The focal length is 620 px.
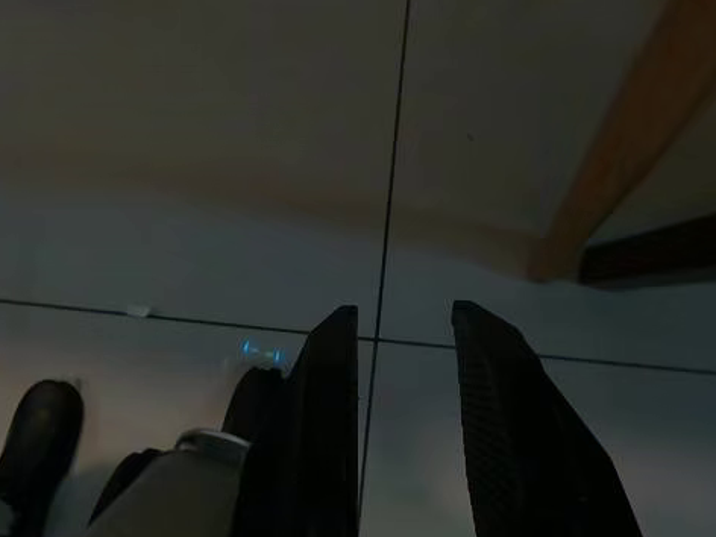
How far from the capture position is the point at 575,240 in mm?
565

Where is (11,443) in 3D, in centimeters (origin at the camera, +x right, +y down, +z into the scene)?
(-36.3, 18.4, 63.2)

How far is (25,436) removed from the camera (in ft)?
2.065

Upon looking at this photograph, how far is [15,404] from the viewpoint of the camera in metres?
0.642

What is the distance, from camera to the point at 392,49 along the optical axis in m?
0.724

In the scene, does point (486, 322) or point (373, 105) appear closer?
point (486, 322)

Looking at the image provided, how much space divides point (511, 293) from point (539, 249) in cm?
5.7

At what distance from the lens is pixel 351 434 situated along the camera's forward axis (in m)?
0.073

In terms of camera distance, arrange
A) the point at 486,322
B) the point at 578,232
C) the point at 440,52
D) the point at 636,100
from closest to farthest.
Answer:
the point at 486,322 → the point at 636,100 → the point at 578,232 → the point at 440,52

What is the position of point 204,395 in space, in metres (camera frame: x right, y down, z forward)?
(-0.165, 0.136, 0.653)

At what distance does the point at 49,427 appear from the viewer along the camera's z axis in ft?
2.074

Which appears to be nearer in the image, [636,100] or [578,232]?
[636,100]

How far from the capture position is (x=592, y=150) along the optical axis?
1.516 ft

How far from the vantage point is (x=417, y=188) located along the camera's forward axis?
2.291 ft

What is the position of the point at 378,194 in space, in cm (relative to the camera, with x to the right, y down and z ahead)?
(2.3, -8.3, 69.6)

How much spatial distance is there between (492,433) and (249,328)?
0.604 metres

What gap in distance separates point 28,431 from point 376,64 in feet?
1.833

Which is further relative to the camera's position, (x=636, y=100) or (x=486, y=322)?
(x=636, y=100)

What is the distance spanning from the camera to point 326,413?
0.075 m

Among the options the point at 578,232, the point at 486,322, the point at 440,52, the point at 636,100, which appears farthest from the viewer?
the point at 440,52

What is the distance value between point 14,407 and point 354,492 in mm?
688

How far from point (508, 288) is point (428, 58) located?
28.9 centimetres

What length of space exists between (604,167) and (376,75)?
34.9 centimetres
